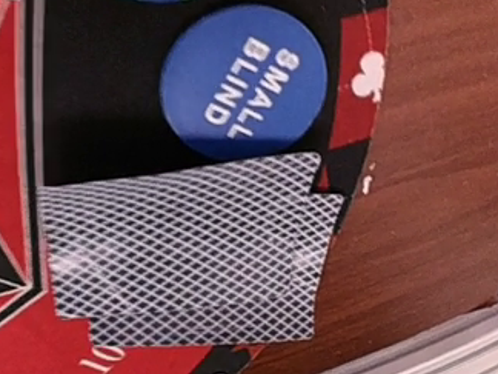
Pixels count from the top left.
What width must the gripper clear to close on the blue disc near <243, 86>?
about 49 mm

